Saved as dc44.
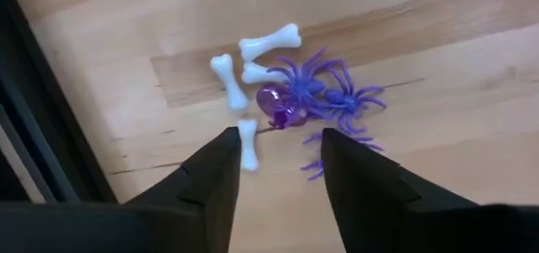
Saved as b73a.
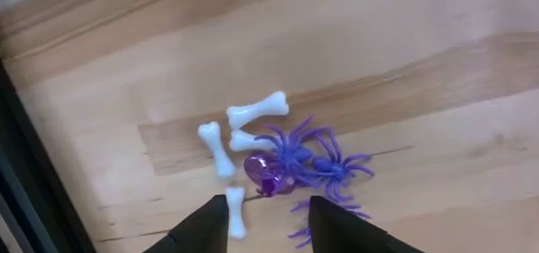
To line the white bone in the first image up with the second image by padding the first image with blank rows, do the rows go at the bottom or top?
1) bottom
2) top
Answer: 2
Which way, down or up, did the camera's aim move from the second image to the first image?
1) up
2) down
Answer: 2
